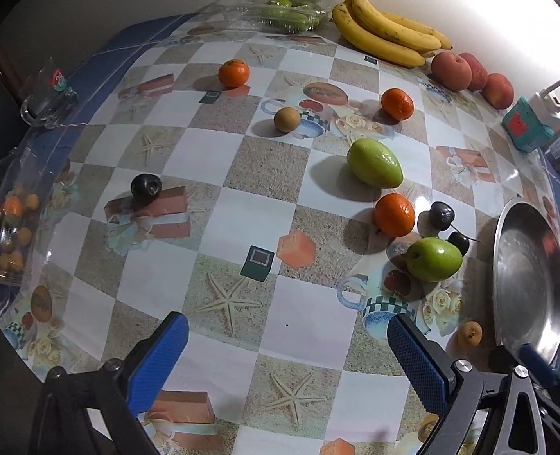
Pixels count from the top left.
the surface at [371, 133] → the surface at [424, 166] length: 0.07 meters
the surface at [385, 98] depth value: 0.22 meters
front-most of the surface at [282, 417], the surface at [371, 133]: The surface at [282, 417]
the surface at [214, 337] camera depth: 0.16 meters
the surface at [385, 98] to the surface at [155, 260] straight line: 0.28 meters
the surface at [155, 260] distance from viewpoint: 0.18 meters
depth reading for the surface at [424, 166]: 0.22 meters
